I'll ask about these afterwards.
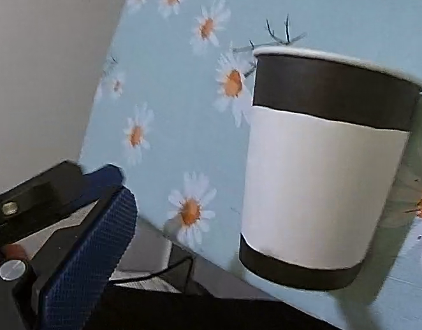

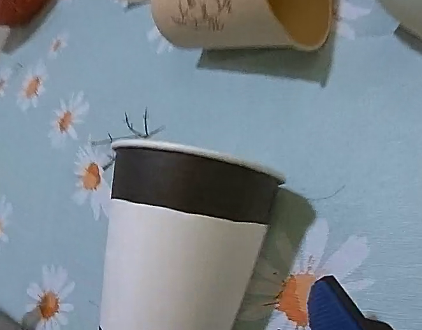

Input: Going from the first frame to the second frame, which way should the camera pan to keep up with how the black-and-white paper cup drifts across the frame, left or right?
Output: left
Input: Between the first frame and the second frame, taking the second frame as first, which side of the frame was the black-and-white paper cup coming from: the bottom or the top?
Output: the bottom
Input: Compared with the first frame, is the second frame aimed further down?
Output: no
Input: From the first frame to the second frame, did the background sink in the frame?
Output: yes
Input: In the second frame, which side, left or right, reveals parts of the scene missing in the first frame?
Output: right
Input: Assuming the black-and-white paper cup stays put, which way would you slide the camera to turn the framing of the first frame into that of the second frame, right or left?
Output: right
